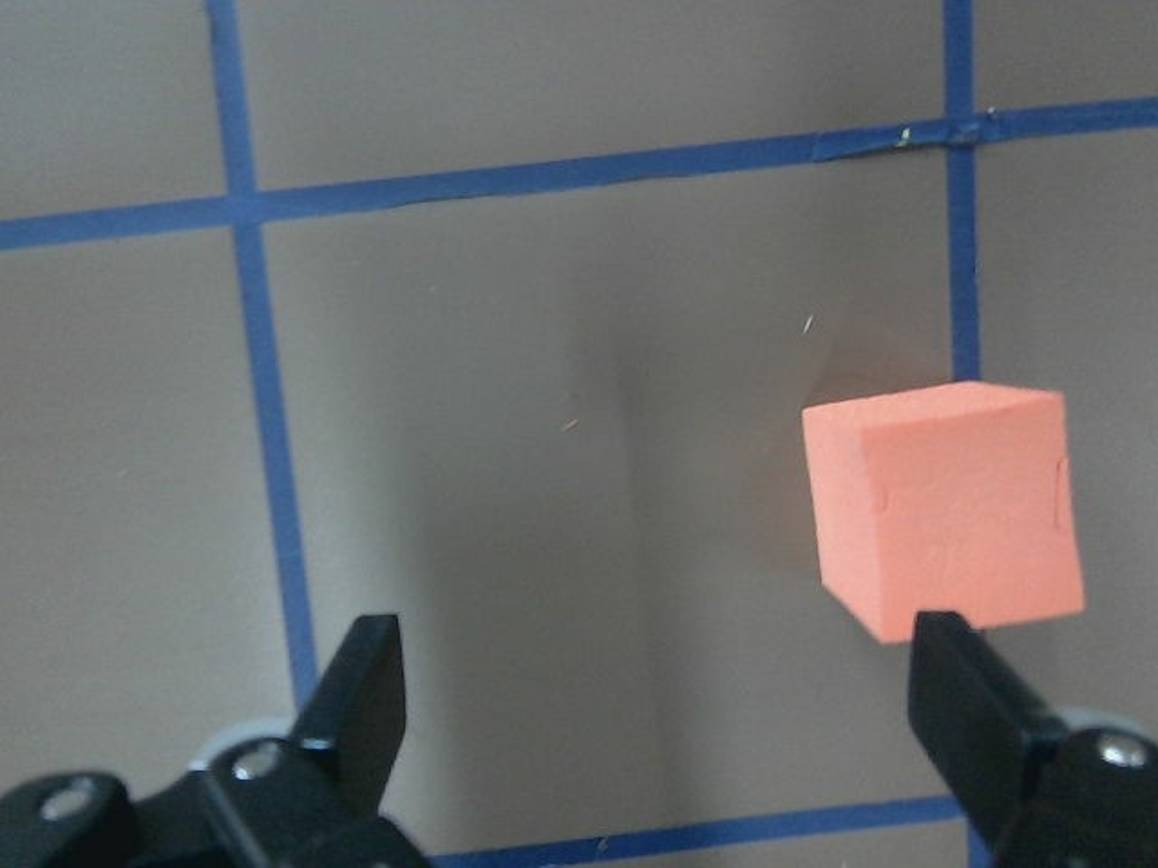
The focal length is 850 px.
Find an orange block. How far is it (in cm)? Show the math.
Pixel: (943, 507)
Endpoints: (817, 525), (1070, 494)
Apparent span = √((1070 - 817)² + (525 - 494)²) = 255 px
Real span ≈ 7.9 cm
Distance from the camera = focal length × real span / apparent span = 850 × 7.9 / 255 = 26.3 cm
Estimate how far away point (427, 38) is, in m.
0.28
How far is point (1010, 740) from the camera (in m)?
0.11
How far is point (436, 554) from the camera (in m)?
0.30
